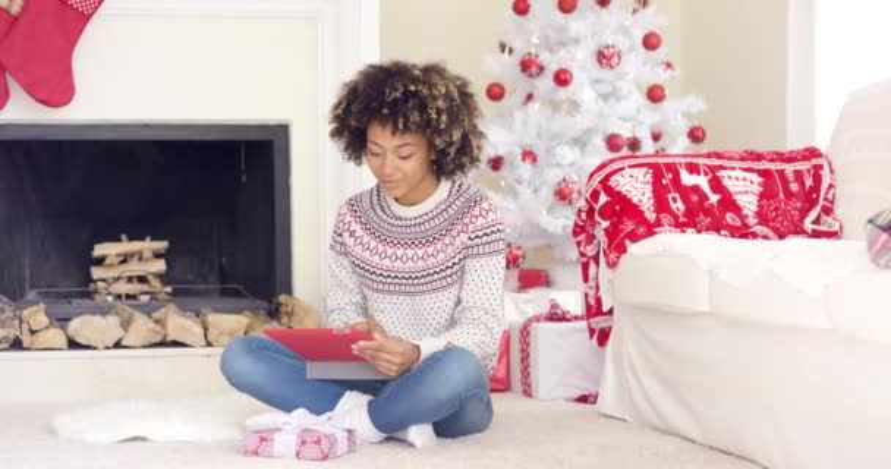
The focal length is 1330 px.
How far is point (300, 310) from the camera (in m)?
3.477
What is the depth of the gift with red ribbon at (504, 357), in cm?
337.1
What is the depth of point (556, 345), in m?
3.188
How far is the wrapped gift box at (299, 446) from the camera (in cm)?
234.6
